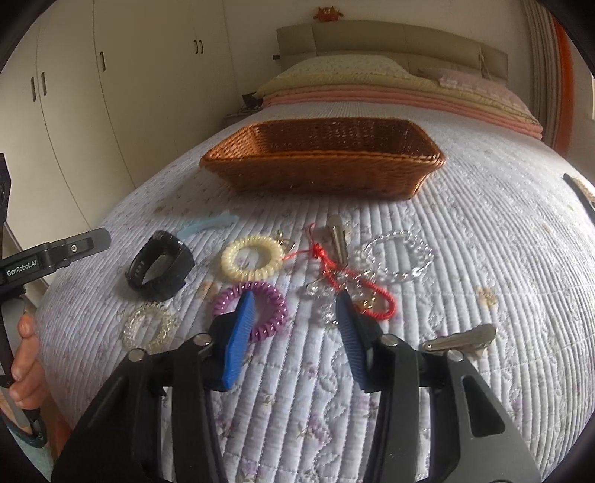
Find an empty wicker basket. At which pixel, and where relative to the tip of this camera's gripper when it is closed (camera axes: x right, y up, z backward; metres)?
(324,159), offset (0.025, 0.113, -0.076)

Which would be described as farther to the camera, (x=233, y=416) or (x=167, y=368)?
(x=233, y=416)

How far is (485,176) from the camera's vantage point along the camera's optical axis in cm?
28.4

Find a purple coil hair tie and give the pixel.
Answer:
[272,301]

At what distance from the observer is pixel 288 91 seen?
1024 mm

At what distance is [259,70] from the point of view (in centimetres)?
157.4

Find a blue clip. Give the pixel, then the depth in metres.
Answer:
[208,223], 0.257 metres

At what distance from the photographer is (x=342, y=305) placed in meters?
0.11

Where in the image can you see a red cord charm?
[346,282]

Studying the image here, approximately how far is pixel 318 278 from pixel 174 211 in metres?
0.23

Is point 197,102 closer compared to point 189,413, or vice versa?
point 189,413

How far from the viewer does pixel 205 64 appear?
1.26 m

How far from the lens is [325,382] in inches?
4.57

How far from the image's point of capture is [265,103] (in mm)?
1089

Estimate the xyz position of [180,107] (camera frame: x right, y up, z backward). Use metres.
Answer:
(-0.762, 0.883, -1.184)

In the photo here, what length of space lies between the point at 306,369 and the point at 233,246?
0.13 m

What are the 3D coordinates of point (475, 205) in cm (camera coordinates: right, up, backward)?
(22.7, 4.6, -22.4)

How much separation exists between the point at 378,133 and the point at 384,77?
0.89 m

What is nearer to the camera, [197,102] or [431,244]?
[431,244]

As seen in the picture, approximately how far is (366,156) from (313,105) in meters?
0.90

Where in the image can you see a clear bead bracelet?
[396,256]

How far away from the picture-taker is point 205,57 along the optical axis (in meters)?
1.23

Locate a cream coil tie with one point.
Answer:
[253,258]
